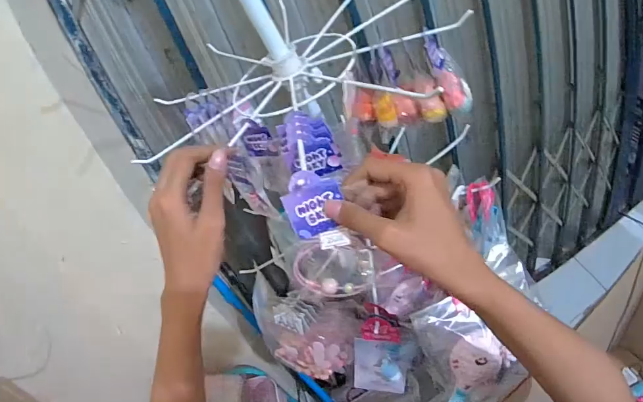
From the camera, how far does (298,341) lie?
21.10 inches

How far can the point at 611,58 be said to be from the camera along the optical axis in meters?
0.970

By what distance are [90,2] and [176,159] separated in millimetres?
548

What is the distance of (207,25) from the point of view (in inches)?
27.71

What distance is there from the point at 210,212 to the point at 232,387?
2.140ft

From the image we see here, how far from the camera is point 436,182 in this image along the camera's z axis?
256 millimetres

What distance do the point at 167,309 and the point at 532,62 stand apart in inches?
39.11

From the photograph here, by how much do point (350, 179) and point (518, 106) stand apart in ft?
3.068

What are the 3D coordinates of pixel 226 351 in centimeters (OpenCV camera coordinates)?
(-21.9, 34.9, 88.0)

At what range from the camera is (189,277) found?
0.889ft

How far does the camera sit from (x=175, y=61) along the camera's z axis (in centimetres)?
71.1

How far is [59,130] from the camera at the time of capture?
0.529 m

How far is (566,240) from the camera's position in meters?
1.411

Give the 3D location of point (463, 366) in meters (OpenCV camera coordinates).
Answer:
(0.162, 0.188, 0.414)

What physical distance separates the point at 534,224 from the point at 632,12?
0.803m

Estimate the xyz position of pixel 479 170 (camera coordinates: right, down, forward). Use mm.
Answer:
(452, -87, 1102)

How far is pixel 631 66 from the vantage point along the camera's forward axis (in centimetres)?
103.3
